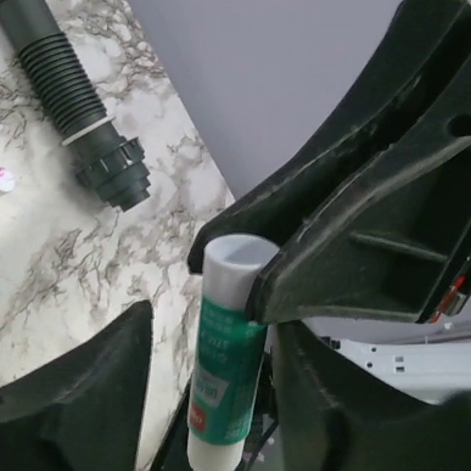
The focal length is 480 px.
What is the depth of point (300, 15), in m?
0.59
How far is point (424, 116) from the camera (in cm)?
13.7
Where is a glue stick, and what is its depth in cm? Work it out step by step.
Pixel: (229, 355)
Opposite edges: (196, 353), (262, 362)
Size in the image = sqrt((262 - 196)^2 + (362 - 353)^2) = 67 px
Real size: about 1.8 cm
Distance = focal length * real size / size in the image = 480 * 1.8 / 67 = 12.9 cm
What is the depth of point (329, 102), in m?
0.64
